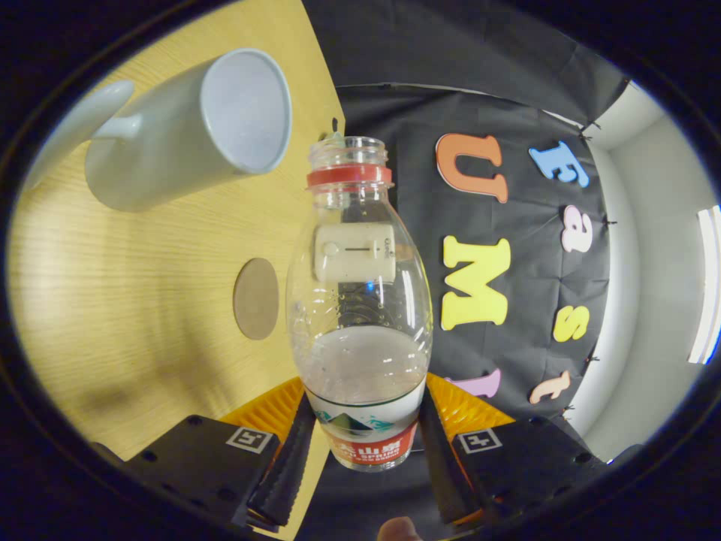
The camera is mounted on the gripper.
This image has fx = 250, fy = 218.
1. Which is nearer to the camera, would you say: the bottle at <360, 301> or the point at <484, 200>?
The bottle at <360, 301>.
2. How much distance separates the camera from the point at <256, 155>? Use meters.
Approx. 0.083 m.
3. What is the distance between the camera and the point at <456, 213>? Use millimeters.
Approx. 793 mm.
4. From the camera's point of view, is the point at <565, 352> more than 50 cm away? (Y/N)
Y.
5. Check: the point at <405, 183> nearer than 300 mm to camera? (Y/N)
N.
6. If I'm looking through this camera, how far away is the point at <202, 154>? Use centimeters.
Approx. 5.9 cm.
